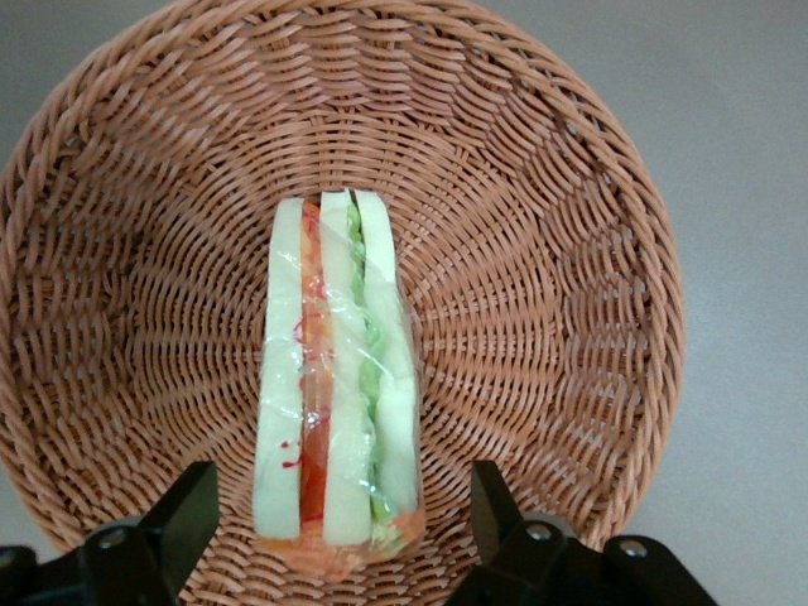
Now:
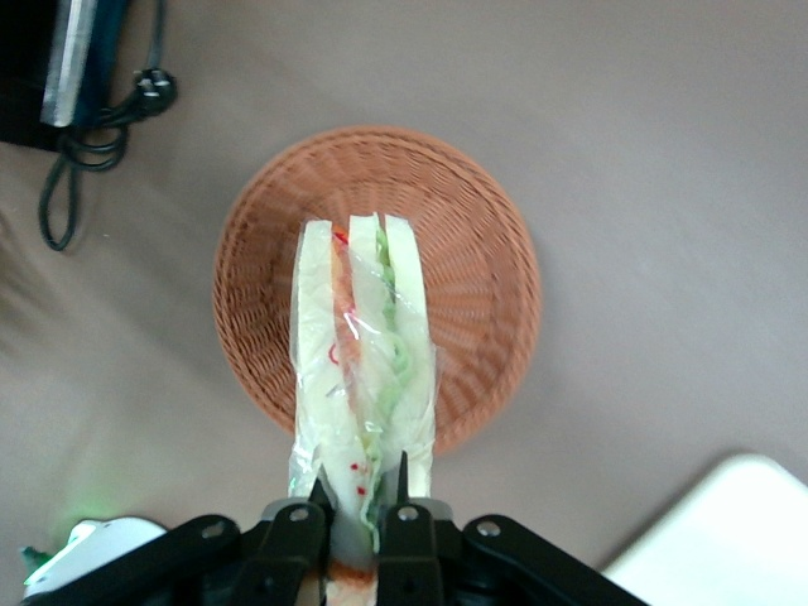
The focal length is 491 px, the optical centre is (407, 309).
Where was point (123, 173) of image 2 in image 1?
out of view
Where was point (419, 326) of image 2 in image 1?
moved
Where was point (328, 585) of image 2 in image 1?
moved
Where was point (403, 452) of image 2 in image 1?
moved
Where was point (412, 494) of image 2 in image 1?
moved
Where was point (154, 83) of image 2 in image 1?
out of view
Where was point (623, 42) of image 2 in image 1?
out of view
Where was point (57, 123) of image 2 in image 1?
out of view
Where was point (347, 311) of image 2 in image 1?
moved
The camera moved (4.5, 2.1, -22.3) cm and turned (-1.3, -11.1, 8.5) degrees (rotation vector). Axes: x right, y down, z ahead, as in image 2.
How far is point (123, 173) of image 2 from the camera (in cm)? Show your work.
Match in image 1: out of view, so can't triangulate
Estimated depth ≈ 51.3 cm
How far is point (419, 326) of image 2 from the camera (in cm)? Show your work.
Match in image 1: it moved, so can't triangulate
Estimated depth ≈ 17.0 cm
